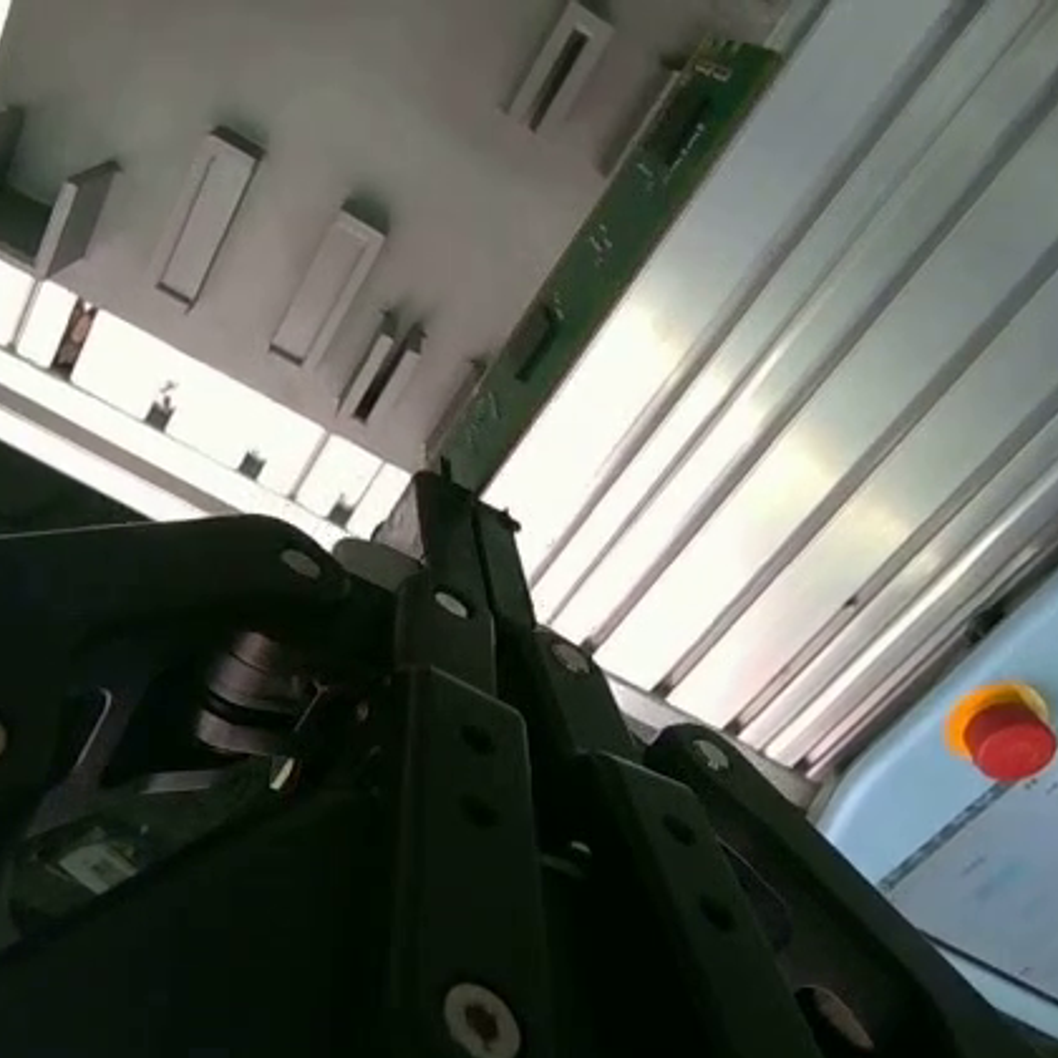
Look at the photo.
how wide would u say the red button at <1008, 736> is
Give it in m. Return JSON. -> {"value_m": 0.030}
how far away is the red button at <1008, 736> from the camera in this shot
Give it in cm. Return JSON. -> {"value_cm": 37.0}
